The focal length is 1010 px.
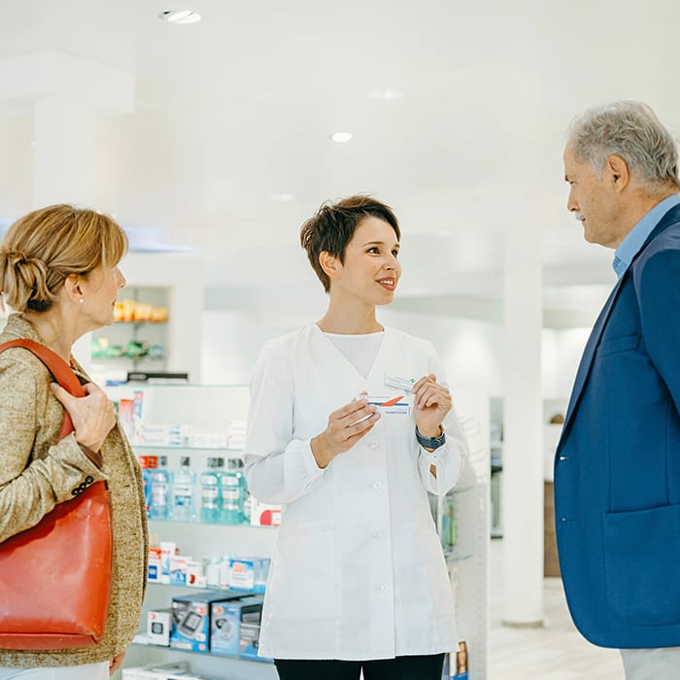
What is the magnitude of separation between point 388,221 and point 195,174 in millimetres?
5084

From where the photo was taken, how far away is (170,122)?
5848 millimetres

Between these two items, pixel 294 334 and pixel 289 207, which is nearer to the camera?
pixel 294 334

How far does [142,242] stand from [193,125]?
4.63 m

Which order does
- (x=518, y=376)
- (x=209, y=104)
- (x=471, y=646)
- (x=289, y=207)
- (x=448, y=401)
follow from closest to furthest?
(x=448, y=401) → (x=471, y=646) → (x=209, y=104) → (x=518, y=376) → (x=289, y=207)

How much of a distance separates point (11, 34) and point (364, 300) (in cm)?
273

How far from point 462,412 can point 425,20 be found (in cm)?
161

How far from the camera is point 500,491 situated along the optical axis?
1363 centimetres

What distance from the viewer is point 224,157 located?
678cm

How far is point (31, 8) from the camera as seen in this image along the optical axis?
4.04 m

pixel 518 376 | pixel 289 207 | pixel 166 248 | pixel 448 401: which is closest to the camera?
pixel 448 401

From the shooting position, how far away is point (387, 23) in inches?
163

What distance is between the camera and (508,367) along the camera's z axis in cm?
732

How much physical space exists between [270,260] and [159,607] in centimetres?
656

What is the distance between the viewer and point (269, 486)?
2281 millimetres

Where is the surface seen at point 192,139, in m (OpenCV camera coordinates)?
(-0.91, -1.24, 6.26)

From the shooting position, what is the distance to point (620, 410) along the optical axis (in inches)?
67.5

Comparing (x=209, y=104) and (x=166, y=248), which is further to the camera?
(x=166, y=248)

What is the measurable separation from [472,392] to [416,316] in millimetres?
8976

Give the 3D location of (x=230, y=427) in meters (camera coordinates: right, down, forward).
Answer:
(-0.48, 0.39, 4.46)

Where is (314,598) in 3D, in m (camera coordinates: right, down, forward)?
(-0.06, 0.57, 2.22)

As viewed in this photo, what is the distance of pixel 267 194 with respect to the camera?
805 cm

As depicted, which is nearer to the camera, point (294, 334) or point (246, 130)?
point (294, 334)
